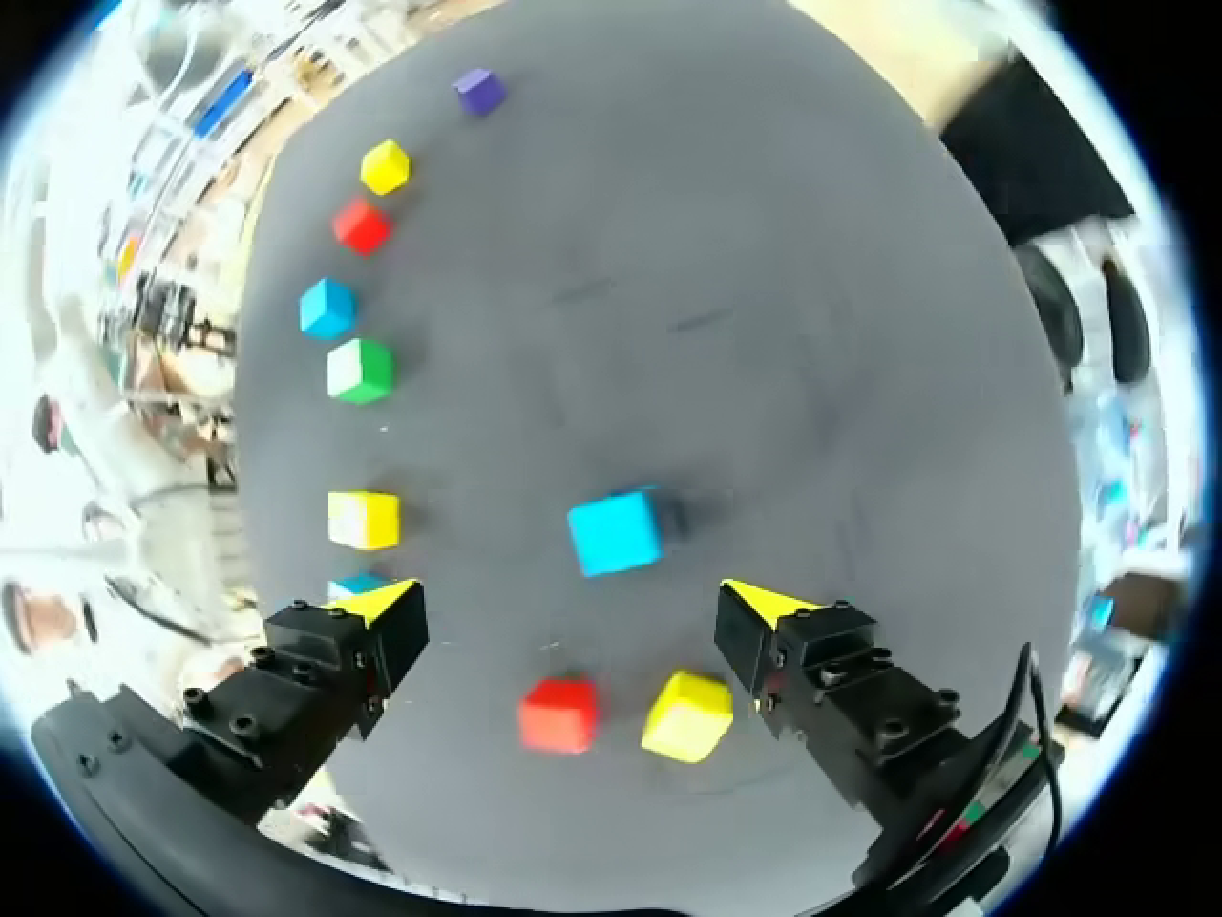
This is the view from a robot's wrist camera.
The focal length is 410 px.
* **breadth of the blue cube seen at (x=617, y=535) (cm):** 4
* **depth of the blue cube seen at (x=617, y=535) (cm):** 16
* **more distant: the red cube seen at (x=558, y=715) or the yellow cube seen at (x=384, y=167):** yellow cube
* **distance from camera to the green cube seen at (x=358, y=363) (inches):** 8
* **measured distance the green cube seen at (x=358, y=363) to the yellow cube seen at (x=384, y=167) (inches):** 7
